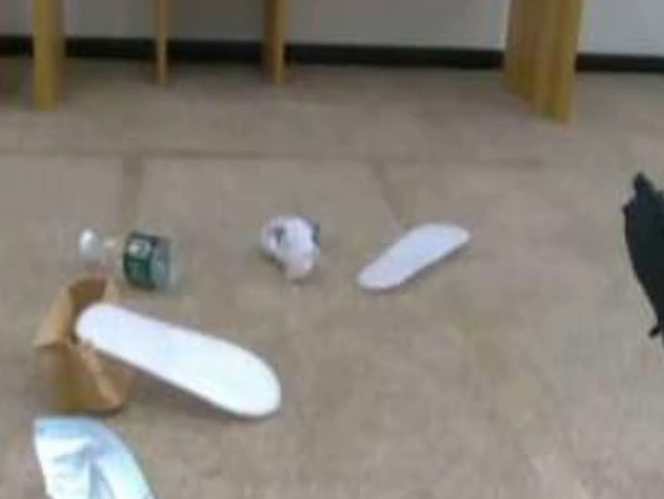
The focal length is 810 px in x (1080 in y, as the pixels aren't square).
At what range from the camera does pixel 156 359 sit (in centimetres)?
100.3

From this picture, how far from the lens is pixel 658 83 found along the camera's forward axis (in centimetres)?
258.1

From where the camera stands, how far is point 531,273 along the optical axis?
1417 millimetres

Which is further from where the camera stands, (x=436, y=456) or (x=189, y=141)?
(x=189, y=141)

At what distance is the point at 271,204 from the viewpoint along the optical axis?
1.57 meters

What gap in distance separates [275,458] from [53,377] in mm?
286

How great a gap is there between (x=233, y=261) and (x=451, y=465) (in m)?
0.51

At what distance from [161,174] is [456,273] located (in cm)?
63.7

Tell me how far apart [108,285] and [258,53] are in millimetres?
1445

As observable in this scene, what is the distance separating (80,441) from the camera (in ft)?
2.82

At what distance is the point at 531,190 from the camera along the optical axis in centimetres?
173.9

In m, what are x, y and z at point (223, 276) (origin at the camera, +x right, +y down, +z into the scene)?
(-0.180, 0.032, 1.301)

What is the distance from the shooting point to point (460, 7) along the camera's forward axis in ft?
8.29

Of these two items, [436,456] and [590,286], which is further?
[590,286]

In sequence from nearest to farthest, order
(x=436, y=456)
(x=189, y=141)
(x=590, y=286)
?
(x=436, y=456)
(x=590, y=286)
(x=189, y=141)

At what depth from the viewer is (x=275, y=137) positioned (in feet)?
6.14

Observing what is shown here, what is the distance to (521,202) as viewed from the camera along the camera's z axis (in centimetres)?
168.2

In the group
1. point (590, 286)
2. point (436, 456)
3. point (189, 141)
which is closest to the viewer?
point (436, 456)

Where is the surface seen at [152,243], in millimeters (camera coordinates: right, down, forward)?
(-282, -8, 1229)

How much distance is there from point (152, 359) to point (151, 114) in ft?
3.35

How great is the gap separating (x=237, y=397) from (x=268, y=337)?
0.557 ft

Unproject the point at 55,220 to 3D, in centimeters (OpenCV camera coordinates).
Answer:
(-50.5, -4.1, 141.2)
